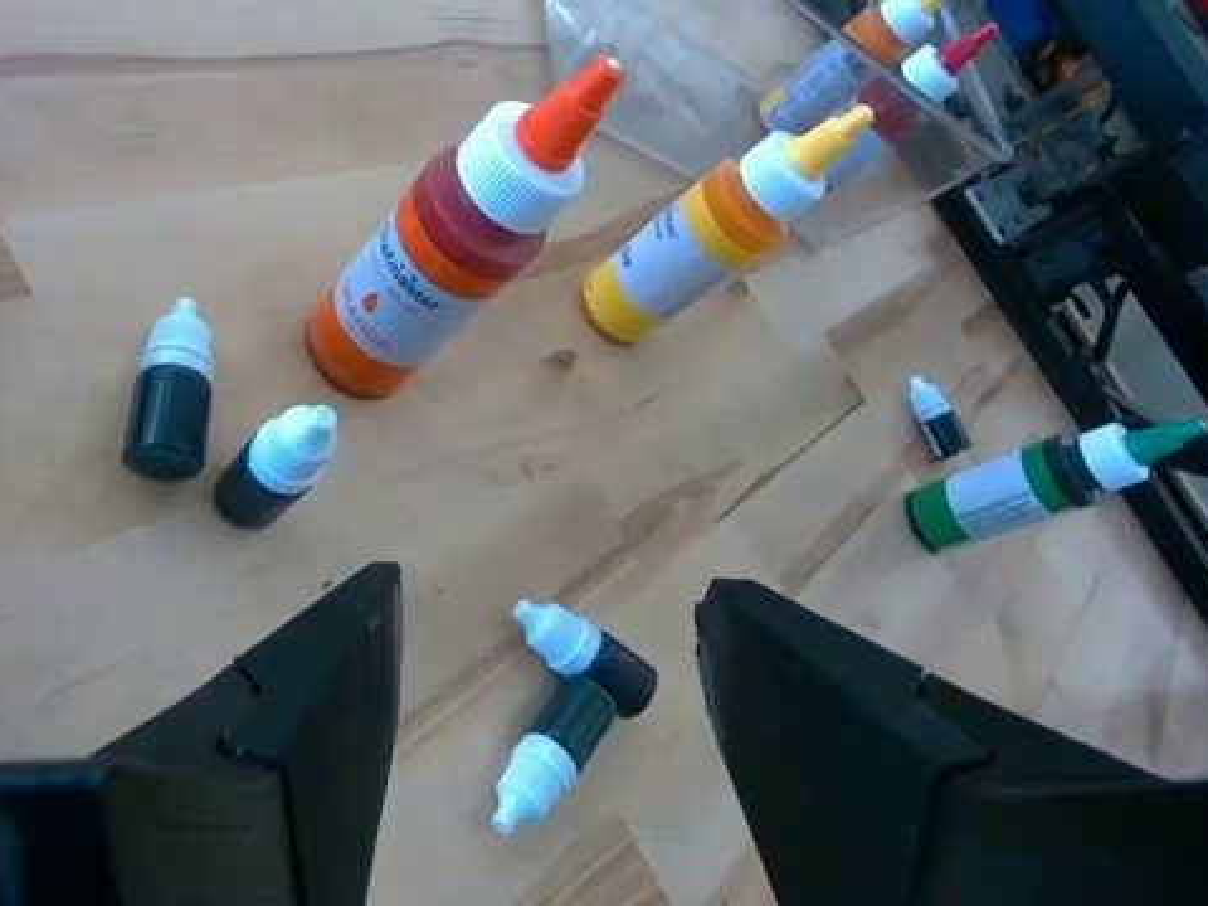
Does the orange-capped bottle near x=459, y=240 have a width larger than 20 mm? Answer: yes
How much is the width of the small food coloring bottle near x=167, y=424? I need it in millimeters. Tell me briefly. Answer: 18 mm
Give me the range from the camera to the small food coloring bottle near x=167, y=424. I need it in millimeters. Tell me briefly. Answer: 194 mm from the camera.
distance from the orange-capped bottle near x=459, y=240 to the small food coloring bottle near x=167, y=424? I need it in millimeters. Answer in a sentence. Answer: The distance is about 82 mm.
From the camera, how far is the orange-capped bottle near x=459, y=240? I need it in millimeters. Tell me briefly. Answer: Around 192 mm.
